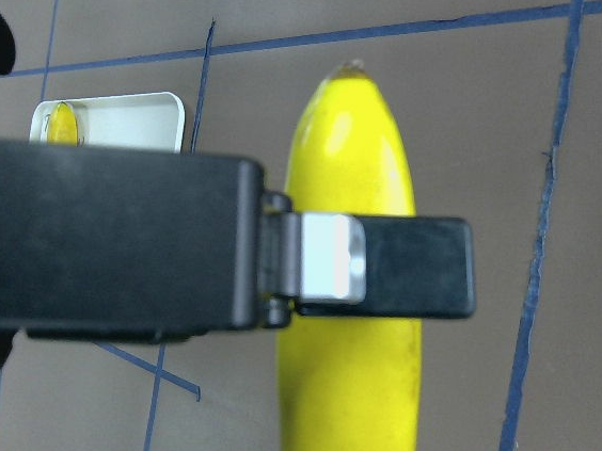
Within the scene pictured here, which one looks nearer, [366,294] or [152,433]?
[366,294]

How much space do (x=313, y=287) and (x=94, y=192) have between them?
0.05 metres

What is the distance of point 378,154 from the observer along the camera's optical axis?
0.14 meters

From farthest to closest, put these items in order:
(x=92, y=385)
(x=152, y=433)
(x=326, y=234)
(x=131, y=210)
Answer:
(x=92, y=385) → (x=152, y=433) → (x=326, y=234) → (x=131, y=210)

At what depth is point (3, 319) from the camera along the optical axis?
0.07 metres

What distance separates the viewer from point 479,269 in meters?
0.39

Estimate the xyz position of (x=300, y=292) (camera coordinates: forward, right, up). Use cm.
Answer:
(10.0, 0.0, -1.4)

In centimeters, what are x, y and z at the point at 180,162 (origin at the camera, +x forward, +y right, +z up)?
(7.9, -1.9, 1.0)

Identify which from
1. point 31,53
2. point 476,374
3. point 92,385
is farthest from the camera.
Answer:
point 31,53

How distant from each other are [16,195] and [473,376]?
1.255 ft

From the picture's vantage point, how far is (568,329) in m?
0.35

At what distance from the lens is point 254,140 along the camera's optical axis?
54.5 centimetres

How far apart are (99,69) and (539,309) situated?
0.68 metres

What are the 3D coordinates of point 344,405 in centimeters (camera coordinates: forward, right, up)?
(12.6, 1.1, -4.6)

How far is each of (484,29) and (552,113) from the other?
9.3 centimetres

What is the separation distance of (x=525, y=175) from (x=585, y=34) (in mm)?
109

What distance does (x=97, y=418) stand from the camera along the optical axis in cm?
67.2

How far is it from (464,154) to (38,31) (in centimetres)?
80.5

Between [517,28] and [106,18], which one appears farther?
[106,18]

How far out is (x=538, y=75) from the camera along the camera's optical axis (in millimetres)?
377

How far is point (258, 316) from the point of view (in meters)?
0.09

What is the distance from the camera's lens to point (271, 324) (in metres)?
0.11

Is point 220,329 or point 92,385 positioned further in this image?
point 92,385
